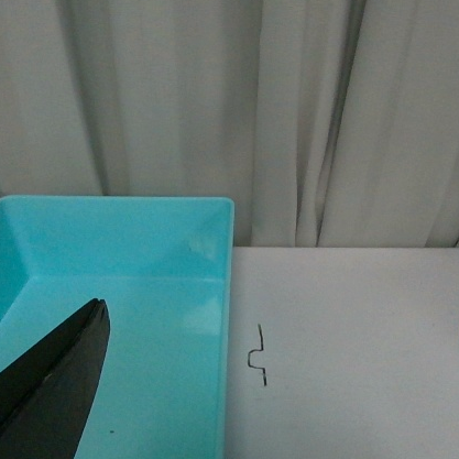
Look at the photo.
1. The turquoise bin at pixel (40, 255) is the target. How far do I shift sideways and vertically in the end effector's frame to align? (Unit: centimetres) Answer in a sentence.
The gripper should go 23 centimetres to the left and 22 centimetres down.
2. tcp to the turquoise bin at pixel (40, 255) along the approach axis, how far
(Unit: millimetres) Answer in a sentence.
In the pointing direction, the distance still to close between the jaws and the turquoise bin at pixel (40, 255) is 315 millimetres.
